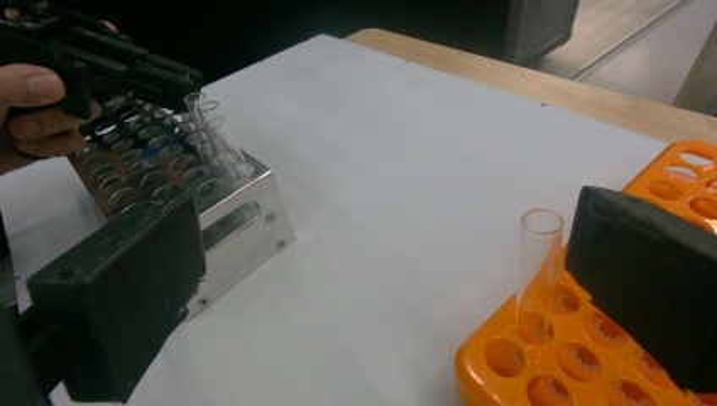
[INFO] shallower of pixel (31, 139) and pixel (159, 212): pixel (159, 212)
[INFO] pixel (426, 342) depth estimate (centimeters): 23
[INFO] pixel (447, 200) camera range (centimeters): 31
